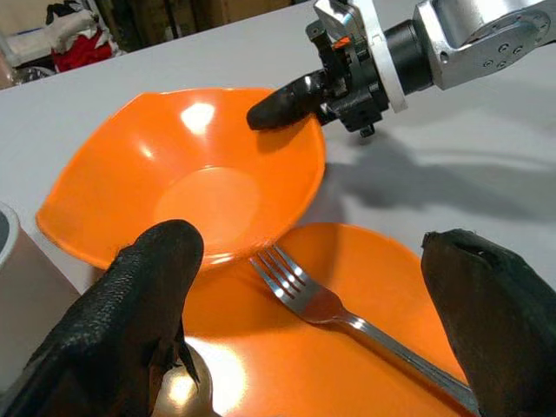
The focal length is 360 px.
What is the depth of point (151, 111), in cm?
32.0
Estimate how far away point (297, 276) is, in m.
0.237
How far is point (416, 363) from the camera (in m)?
0.192
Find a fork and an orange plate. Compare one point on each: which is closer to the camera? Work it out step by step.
Fork: at (304, 295), depth ~ 23.0 cm
Orange plate: at (176, 155), depth ~ 32.5 cm
Depths: 23.0 < 32.5
Closer: fork
